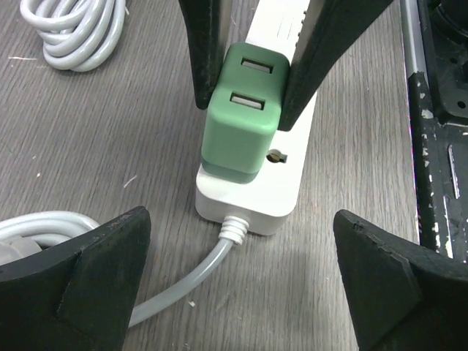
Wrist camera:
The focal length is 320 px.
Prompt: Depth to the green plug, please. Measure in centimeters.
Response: It's about 11.0 cm away.

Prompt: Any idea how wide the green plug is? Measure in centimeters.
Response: Maybe 2.5 cm.

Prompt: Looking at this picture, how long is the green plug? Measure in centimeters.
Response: It's 5.8 cm long.

